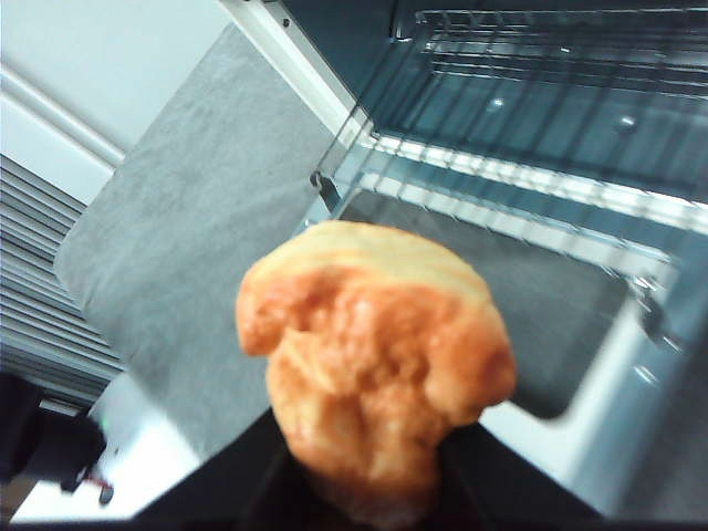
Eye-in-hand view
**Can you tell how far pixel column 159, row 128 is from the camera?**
I'd estimate 76.1 cm.

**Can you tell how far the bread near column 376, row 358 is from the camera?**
I'd estimate 7.8 cm.

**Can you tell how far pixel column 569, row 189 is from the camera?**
I'd estimate 29.8 cm.

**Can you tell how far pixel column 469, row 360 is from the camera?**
I'd estimate 7.7 cm.

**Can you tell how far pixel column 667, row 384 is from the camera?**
I'd estimate 26.4 cm.

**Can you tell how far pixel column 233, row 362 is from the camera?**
I'd estimate 44.6 cm.

